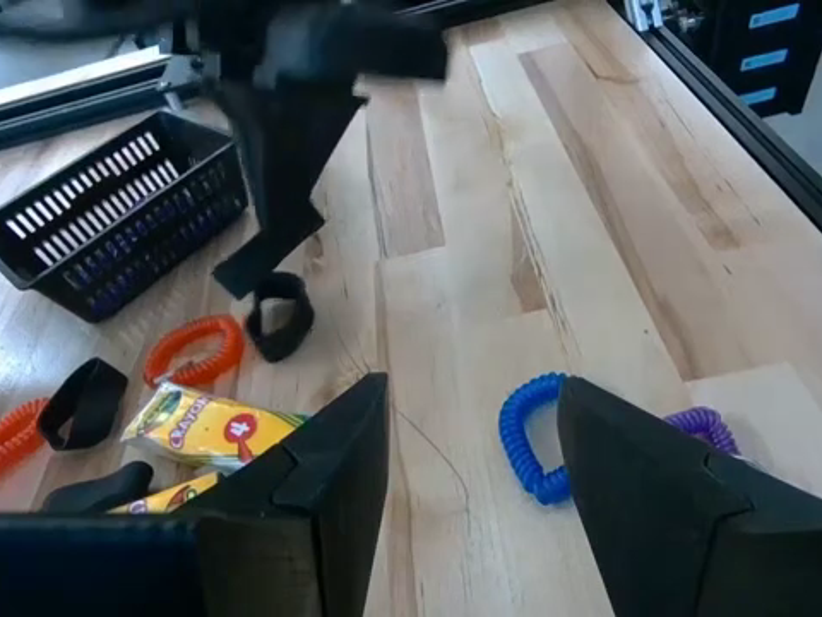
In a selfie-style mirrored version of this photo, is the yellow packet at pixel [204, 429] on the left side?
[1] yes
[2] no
2
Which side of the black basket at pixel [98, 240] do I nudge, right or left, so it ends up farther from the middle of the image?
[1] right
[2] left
1
